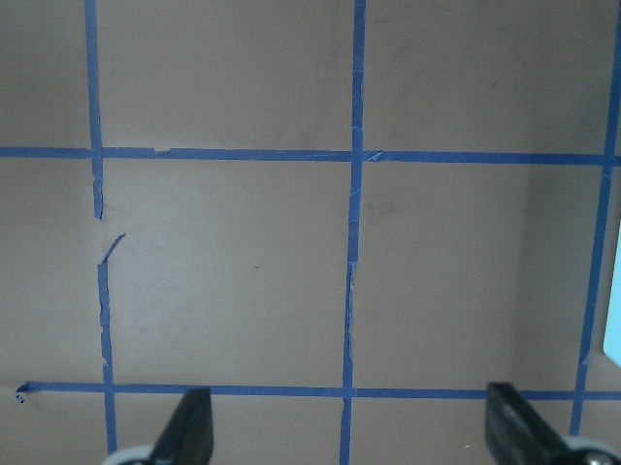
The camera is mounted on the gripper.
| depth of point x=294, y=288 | 44.6 centimetres |
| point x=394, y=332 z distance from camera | 45.3 centimetres |
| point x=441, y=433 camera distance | 47.1 centimetres |
